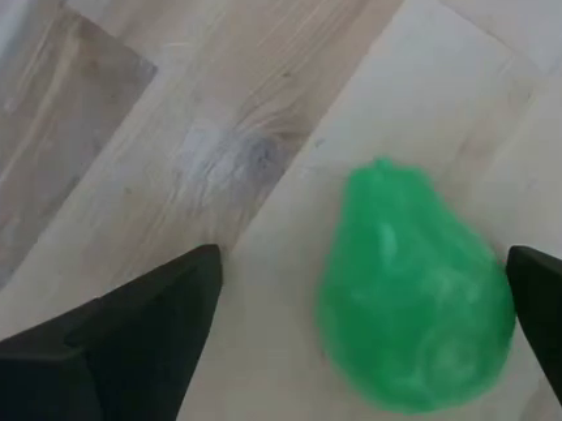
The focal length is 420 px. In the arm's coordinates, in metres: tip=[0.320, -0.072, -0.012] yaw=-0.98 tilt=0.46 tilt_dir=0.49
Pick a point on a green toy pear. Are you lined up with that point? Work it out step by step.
Green toy pear: at (415, 291)
Going straight down, the gripper lands at: (371, 264)
Offset right in the picture: about 0.007 m
Offset up in the picture: about -0.005 m
Picture right, in the arm's axes = (cos(yaw), sin(yaw)) = (cos(-0.98), sin(-0.98)) = (0.557, -0.830)
Picture up, in the arm's axes = (-sin(yaw), cos(yaw)) = (0.830, 0.557)
Move = offset right * picture right + offset up * picture up = 0.007 * (0.557, -0.830) + (-0.005) * (0.830, 0.557) = (0.000, -0.009) m
New position = tip + move = (0.320, -0.072) + (0.000, -0.009) = (0.320, -0.081) m
Distance to move = sqrt(0.000^2 + (-0.009)^2) = 0.009 m
Lined up (within 0.02 m)? 0.009 < 0.02, so yes
